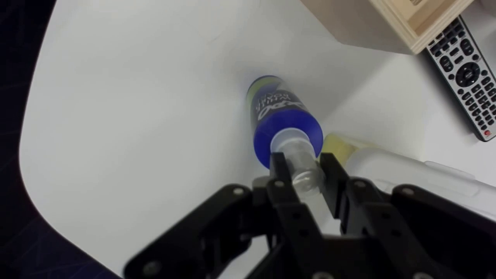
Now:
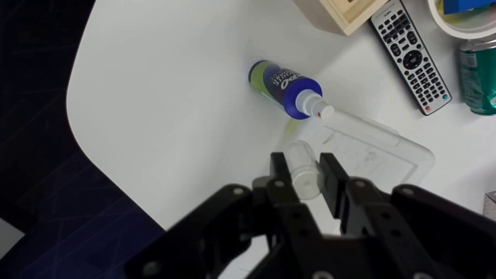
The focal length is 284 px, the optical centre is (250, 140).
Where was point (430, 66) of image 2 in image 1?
[489, 80]
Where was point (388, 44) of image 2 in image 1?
[437, 57]
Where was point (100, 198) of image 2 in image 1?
hidden
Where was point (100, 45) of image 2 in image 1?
[59, 86]
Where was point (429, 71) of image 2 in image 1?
[488, 87]
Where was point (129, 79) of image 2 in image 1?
[103, 126]
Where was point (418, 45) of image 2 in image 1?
[475, 56]
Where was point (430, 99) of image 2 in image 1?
[490, 121]
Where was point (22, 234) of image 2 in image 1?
out of view
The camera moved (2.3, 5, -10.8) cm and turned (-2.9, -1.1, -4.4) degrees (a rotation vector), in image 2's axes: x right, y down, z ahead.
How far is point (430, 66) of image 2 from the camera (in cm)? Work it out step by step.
In image 1: (489, 80)
Lens distortion: small
Without the rotation = (489, 80) rotated by (2.9, 1.1, 4.4) degrees = (506, 83)
Parallax in x = 506 − 430 = 76 px
Pixels from centre = 506 − 250 = 256 px
Depth = (focal length × move right − pixels from centre × move ahead) ÷ parallax = (284 × 2.3 − 256 × (-10.8)) ÷ 76 = (653.2 − (-2764.8)) ÷ 76 = 3418 ÷ 76 = 45.0 cm
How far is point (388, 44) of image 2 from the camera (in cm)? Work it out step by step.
In image 1: (437, 57)
Lens distortion: small
Without the rotation = (437, 57) rotated by (2.9, 1.1, 4.4) degrees = (454, 55)
Parallax in x = 454 − 388 = 66 px
Pixels from centre = 454 − 250 = 204 px
Depth = (focal length × move right − pixels from centre × move ahead) ÷ parallax = (284 × 2.3 − 204 × (-10.8)) ÷ 66 = (653.2 − (-2203.2)) ÷ 66 = 2856.4 ÷ 66 = 43.3 cm
